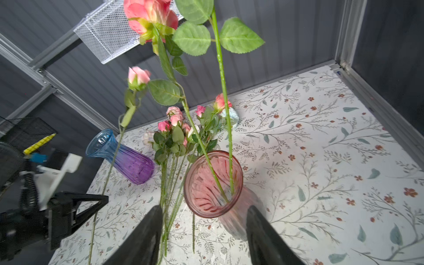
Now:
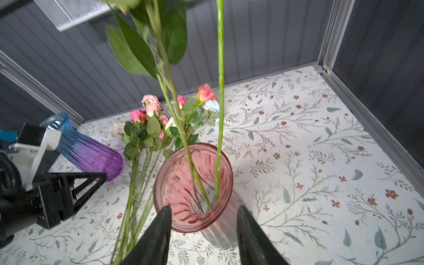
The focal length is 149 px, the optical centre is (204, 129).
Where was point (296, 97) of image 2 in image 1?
[311, 99]
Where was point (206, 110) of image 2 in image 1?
[223, 118]
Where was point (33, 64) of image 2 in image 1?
[81, 89]
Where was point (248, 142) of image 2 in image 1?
[263, 145]
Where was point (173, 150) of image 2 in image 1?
[195, 154]
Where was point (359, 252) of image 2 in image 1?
[373, 247]
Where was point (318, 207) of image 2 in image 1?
[333, 205]
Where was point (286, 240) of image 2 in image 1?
[301, 235]
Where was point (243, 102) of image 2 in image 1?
[259, 107]
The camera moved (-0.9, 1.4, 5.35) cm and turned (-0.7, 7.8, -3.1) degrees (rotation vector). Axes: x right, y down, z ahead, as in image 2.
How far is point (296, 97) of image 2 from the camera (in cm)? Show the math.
Match in image 1: (311, 99)
Lens distortion: small
With the camera's turn undone = (311, 99) rotated by (0.7, -7.8, 3.1) degrees = (284, 104)
Parallax in x = 284 - 296 = -12 px
Pixels from centre = 284 - 204 = 80 px
Depth = (focal length × move right - pixels from centre × move ahead) / parallax = (149 × (-0.9) - 80 × 5.35) / (-12) = (-134.1 - 428) / (-12) = -562.1 / (-12) = 46.8 cm
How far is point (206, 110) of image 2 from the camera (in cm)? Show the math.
Match in image 1: (223, 118)
Lens distortion: small
With the camera's turn undone = (223, 118) rotated by (0.7, -7.8, 3.1) degrees = (203, 117)
Parallax in y = 117 - 110 = 7 px, too small to triangulate
Estimated depth ≈ 48.9 cm
